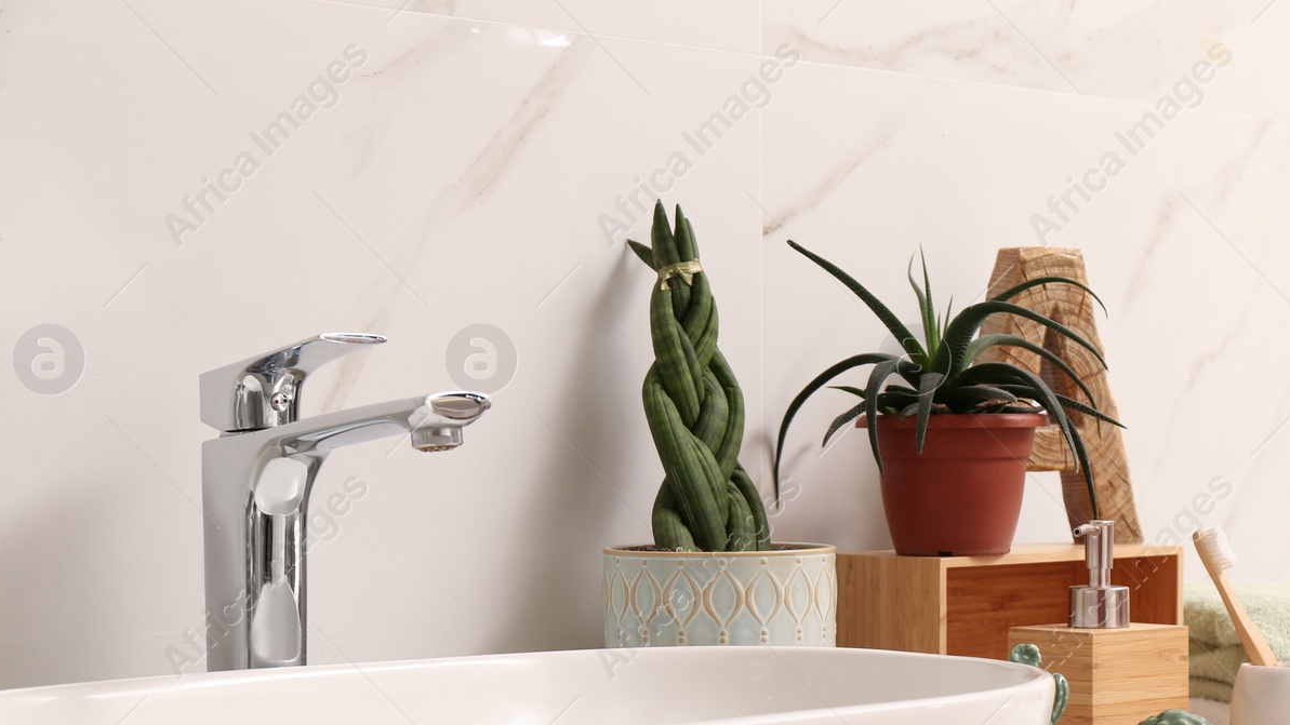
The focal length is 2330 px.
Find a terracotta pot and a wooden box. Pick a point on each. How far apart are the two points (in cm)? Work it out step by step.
Terracotta pot: at (955, 481), depth ≈ 142.7 cm
Wooden box: at (989, 593), depth ≈ 151.2 cm
Gap across the image ≈ 7.6 cm
Depth gap = 151.2 − 142.7 = 8.5 cm
Straight-line distance = √(gap across the image² + depth gap²) = √(7.6² + 8.5²) = 11.4 cm
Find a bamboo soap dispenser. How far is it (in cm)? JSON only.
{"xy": [1107, 686], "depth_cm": 138.3}
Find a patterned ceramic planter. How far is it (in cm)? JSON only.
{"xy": [720, 596], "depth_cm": 135.0}
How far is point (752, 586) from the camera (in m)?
1.350
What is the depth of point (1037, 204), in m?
1.659
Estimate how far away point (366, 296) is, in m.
1.383
